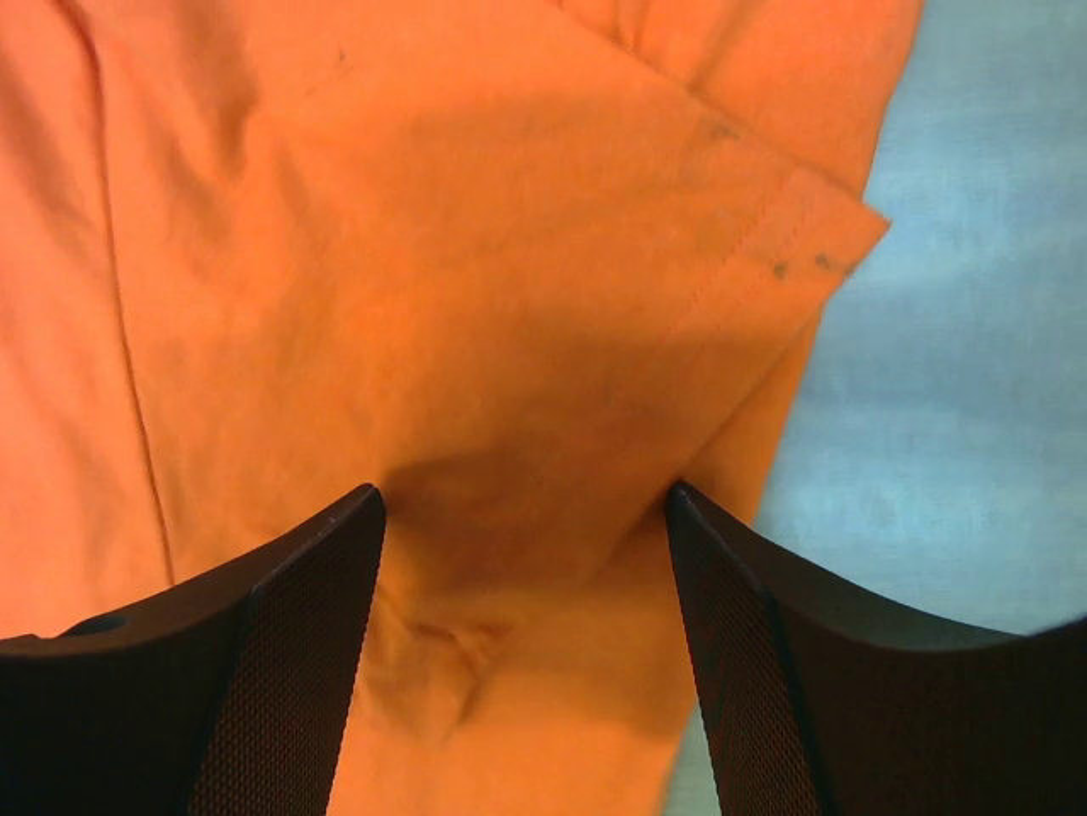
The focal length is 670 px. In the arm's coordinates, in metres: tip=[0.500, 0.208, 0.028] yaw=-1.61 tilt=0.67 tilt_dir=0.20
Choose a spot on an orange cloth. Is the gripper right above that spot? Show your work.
Orange cloth: at (488, 259)
Spot straight below the gripper: (523, 496)
Gap right in the picture ≈ -0.007 m
Gap up in the picture ≈ 0.053 m
Picture right, in the arm's axes = (cos(yaw), sin(yaw)) = (cos(-1.61), sin(-1.61)) = (-0.039, -0.999)
Picture up, in the arm's axes = (-sin(yaw), cos(yaw)) = (0.999, -0.039)
Move = gap right × picture right + gap up × picture up = -0.007 × (-0.039, -0.999) + 0.053 × (0.999, -0.039) = (0.053, 0.005) m
Target = tip + move = (0.500, 0.208) + (0.053, 0.005) = (0.553, 0.213) m
Distance to move = √(0.053² + 0.005²) = 0.053 m
Lined up (within 0.02 m)? 0.053 ≥ 0.02, so no
